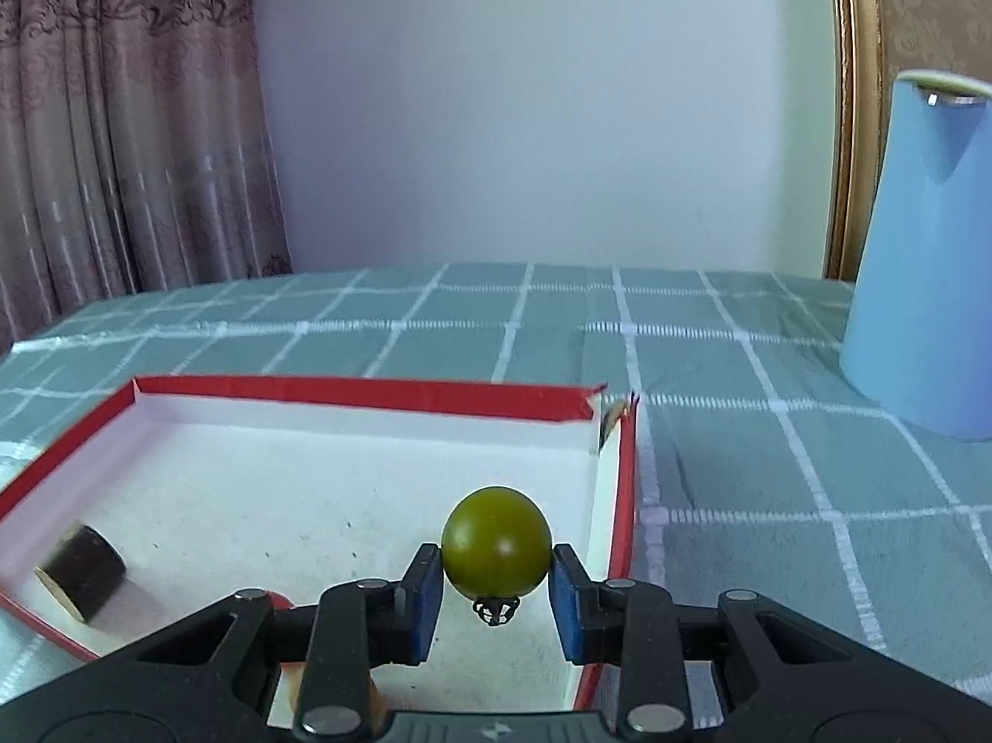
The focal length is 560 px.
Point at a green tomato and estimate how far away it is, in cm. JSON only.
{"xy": [496, 543], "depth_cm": 12.3}
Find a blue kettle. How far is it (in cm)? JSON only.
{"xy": [945, 251], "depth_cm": 24.2}
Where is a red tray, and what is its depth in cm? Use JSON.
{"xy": [368, 392], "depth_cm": 29.2}
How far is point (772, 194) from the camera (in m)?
0.817
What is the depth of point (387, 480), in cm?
26.9
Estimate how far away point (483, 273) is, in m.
0.556
